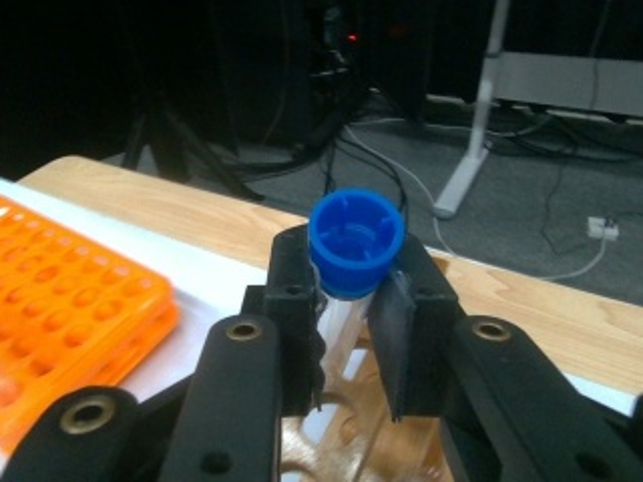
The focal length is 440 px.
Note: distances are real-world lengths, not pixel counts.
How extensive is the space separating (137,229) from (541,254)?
117.1cm

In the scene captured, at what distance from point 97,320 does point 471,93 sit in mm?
1993

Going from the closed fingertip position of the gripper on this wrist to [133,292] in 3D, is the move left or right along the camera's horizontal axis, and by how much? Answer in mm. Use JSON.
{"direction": "left", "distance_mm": 128}

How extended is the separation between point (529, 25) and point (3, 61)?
1.646 meters

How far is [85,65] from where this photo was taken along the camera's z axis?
4.214 feet

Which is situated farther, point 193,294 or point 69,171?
point 69,171

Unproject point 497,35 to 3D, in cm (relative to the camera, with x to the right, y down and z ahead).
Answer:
(52.4, -61.7, 132.8)

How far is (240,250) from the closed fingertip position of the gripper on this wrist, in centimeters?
30.3

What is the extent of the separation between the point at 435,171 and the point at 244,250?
4.348 feet

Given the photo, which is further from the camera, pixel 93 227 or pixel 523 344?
pixel 93 227

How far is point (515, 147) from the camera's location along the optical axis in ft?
5.570

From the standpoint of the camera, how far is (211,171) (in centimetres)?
153.8

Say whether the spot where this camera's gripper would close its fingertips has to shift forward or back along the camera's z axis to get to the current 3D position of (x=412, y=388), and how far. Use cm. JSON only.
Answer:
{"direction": "back", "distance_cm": 3.2}

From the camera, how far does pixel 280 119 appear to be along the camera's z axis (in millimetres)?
1540

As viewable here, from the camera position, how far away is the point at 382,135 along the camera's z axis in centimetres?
184.4

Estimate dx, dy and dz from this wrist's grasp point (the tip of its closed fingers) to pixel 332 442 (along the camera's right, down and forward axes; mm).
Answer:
(1, 67, 46)

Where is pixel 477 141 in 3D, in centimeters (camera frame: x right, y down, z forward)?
(54.2, -34.8, 155.5)

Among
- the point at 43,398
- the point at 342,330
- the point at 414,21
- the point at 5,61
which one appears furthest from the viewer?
the point at 414,21

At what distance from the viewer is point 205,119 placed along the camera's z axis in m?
1.533

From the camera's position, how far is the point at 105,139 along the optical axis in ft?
4.656

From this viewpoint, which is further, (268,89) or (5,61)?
(268,89)

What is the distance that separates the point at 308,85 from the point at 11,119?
35.40 inches

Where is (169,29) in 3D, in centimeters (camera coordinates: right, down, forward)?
(-48.4, -67.6, 136.0)

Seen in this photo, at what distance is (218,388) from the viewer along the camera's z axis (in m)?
0.056

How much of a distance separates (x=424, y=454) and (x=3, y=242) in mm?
333

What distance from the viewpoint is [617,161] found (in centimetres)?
158.9

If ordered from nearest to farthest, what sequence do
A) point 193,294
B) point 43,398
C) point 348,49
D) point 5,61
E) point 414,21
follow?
point 43,398 → point 193,294 → point 5,61 → point 414,21 → point 348,49
